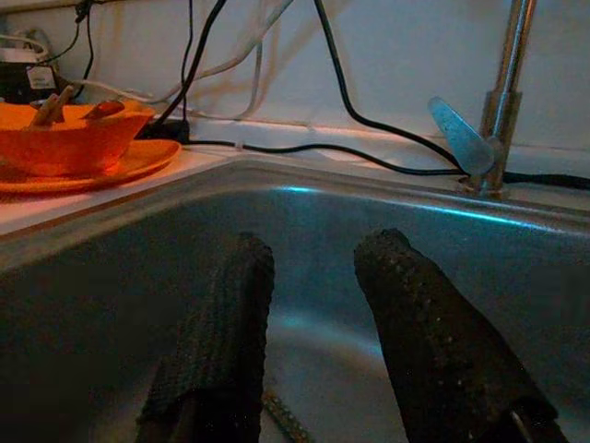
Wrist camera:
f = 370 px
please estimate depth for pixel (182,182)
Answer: 37.3 cm
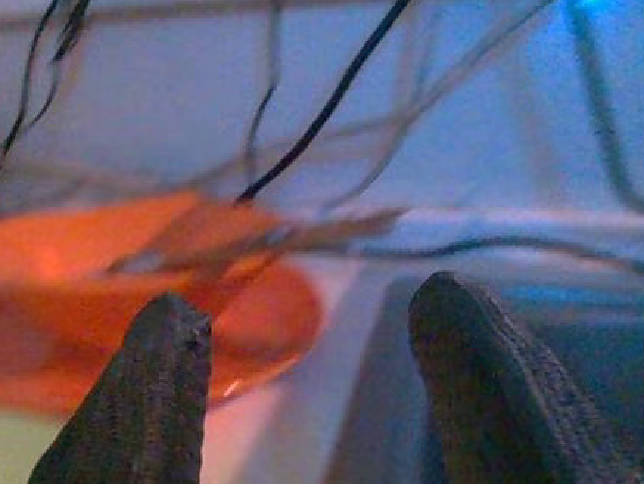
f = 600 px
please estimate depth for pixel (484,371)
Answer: 7.8 cm
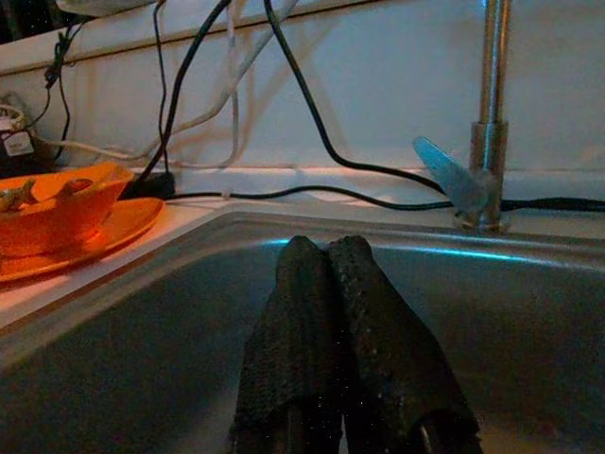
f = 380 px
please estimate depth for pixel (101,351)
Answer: 27.4 cm
